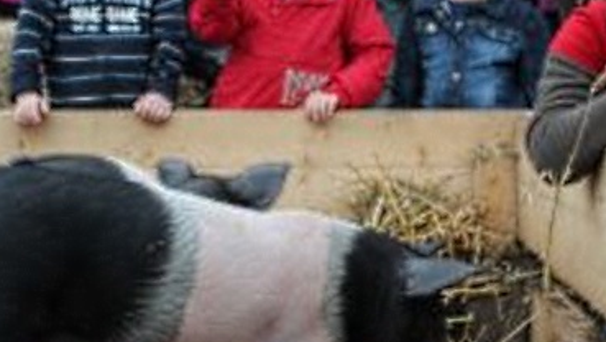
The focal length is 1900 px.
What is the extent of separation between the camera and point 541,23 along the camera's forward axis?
6.33 meters

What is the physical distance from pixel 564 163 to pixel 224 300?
1215 millimetres

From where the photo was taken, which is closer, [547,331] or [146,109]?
[547,331]

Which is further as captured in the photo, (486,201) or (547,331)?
(486,201)

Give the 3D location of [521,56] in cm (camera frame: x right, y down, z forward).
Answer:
(73, -38, 629)

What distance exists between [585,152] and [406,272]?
0.72m

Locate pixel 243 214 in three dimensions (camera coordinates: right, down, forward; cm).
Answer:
(-11, 8, 362)

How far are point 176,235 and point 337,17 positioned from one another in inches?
118

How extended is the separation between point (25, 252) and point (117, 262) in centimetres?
18

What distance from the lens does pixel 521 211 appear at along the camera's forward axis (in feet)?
18.1

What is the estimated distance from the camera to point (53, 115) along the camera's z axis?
573 cm

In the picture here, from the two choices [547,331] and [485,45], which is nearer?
[547,331]

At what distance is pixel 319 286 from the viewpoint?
364cm

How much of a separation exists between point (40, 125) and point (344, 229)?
2165mm

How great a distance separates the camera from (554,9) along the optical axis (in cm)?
735

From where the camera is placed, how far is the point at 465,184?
5658 millimetres

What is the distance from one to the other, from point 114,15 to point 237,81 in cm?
49

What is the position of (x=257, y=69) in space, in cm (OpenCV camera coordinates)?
(-15, -34, 642)

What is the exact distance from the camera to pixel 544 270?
4.63 meters

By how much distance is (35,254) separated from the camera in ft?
10.8

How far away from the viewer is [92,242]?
3.37 m
